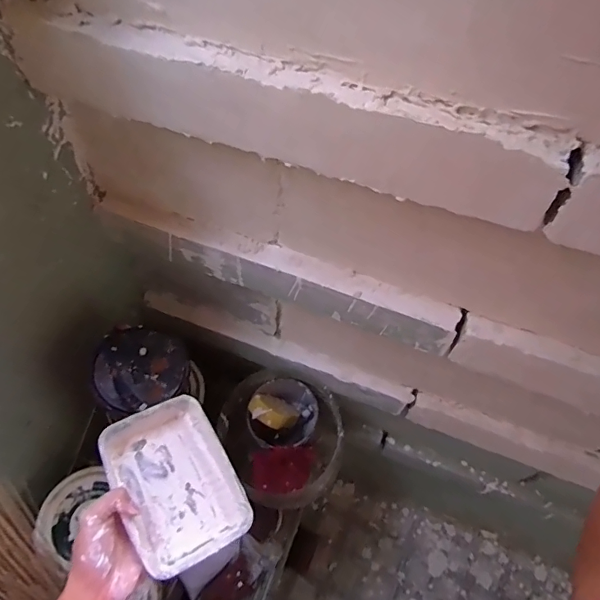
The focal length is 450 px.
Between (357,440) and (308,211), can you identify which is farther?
(357,440)

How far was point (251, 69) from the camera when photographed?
418 mm

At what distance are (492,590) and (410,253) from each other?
4.138ft

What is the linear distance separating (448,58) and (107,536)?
1.742 feet

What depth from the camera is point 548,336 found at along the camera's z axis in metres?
0.60

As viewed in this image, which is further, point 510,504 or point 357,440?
point 510,504

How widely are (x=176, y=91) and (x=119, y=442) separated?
0.39 m

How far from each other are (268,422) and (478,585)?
977 millimetres

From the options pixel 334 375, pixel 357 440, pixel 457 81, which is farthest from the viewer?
pixel 357 440

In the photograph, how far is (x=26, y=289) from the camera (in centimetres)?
62.2

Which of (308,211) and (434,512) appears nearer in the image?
(308,211)

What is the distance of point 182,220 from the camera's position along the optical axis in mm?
679

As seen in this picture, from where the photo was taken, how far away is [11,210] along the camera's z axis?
0.56 m

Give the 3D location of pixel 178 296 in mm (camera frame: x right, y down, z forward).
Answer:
(-245, -7, 907)

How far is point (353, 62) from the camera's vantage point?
0.41 metres

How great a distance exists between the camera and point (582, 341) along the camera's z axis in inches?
22.94

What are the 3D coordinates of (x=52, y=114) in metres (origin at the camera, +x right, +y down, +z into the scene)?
(-0.310, -0.232, 0.561)

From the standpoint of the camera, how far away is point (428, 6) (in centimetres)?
35.3

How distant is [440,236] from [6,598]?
71.4 centimetres

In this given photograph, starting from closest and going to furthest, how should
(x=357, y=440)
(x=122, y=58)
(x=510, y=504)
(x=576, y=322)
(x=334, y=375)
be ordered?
(x=122, y=58)
(x=576, y=322)
(x=334, y=375)
(x=357, y=440)
(x=510, y=504)

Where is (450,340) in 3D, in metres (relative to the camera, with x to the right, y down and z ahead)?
(0.208, 0.056, 0.621)

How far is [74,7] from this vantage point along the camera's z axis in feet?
1.48

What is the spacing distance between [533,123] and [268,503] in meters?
0.71
